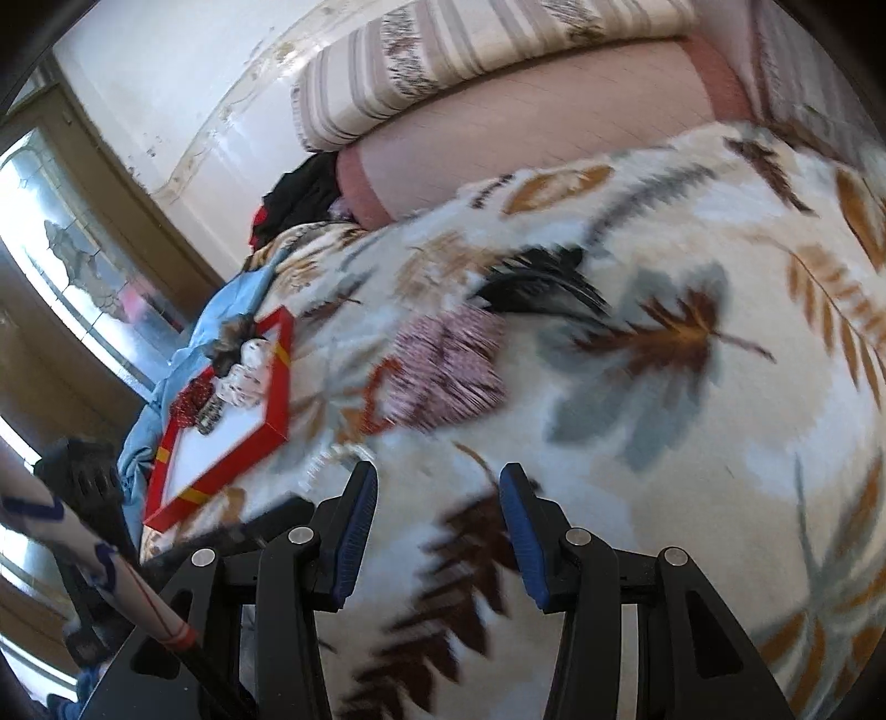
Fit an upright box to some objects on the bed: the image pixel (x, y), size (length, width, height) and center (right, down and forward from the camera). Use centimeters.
pink scrunchie: [447, 375], [7.8, 7.4, 2.5], [0.2, 0.5, 22.0] cm

